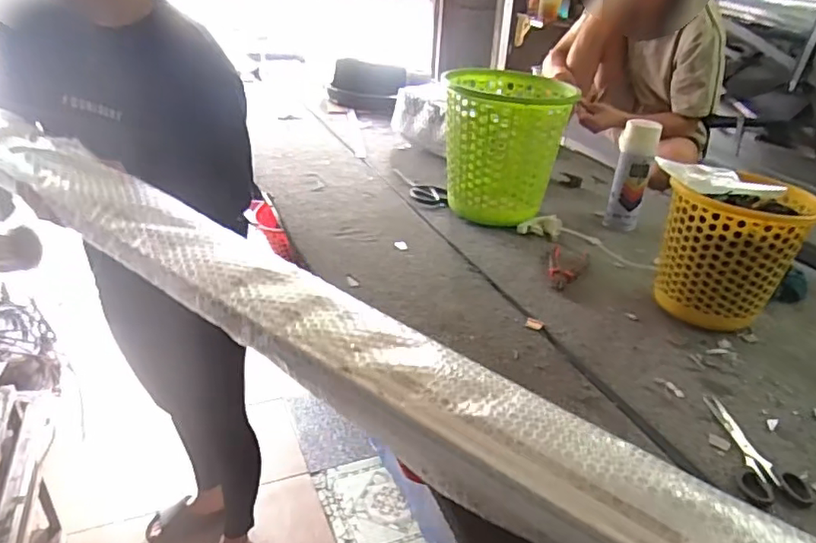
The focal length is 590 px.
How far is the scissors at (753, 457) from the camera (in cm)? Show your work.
Edge pixels: (704, 399), (813, 502)
Physical size across the line of sight ≈ 16.8 cm
Size in the image = √((813 − 704)² + (502 − 399)²) = 150 px
Distance = focal length × physical size / size in the image = 590 × 16.8 / 150 = 66.1 cm
